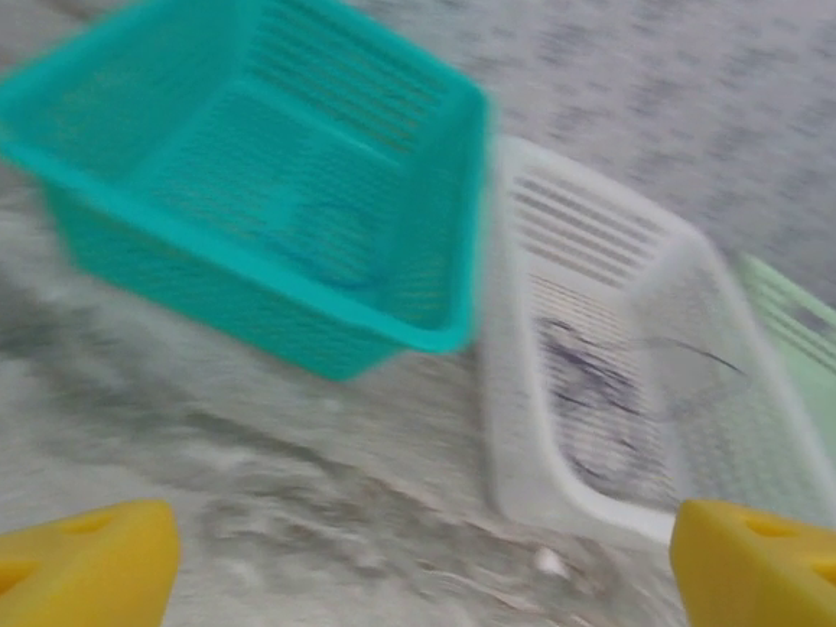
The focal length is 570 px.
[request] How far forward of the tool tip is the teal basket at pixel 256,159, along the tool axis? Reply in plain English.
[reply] 16.3 in in the pointing direction.
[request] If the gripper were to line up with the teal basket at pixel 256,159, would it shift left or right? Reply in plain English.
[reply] The teal basket at pixel 256,159? left.
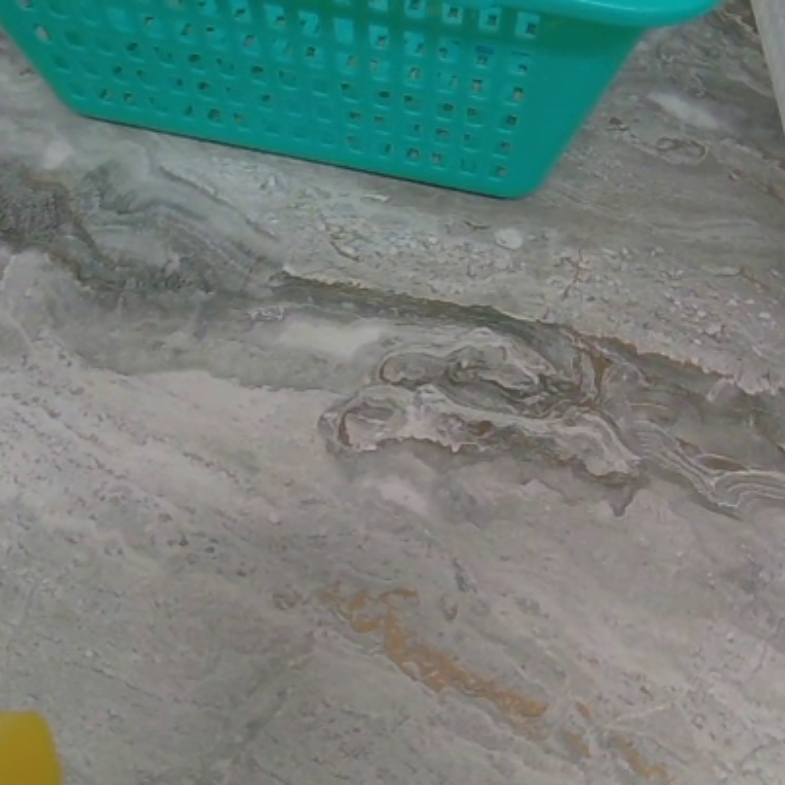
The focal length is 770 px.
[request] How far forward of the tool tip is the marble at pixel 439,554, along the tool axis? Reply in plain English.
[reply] 5.1 in in the pointing direction.
